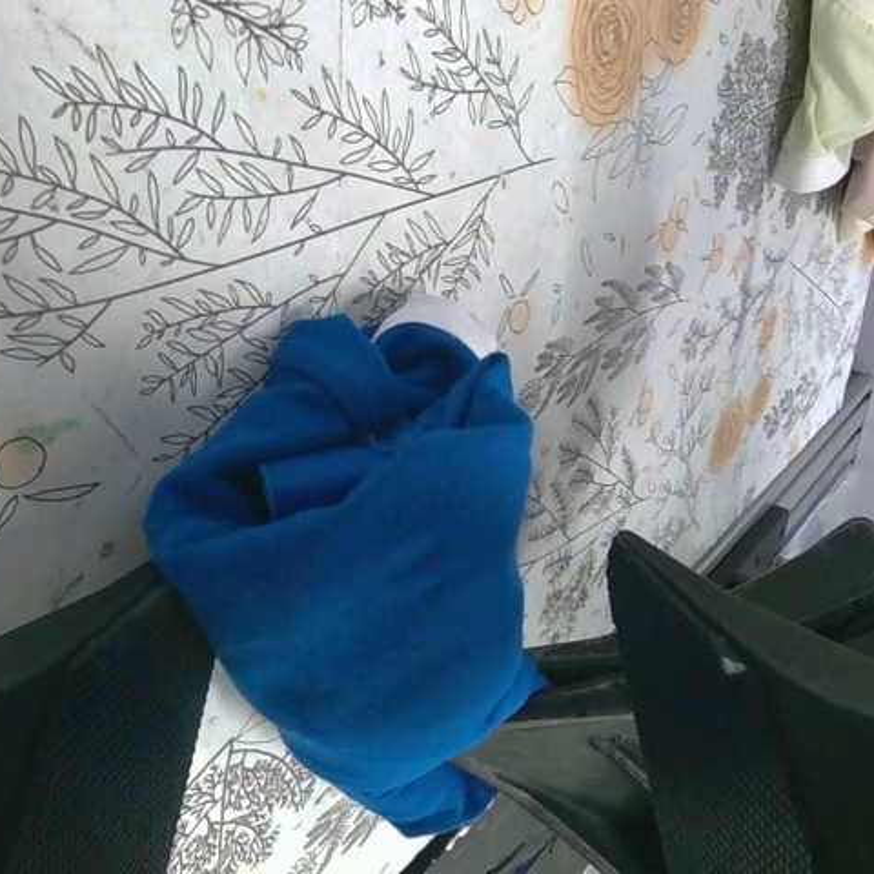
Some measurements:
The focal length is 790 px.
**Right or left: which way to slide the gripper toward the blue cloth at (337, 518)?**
Left!

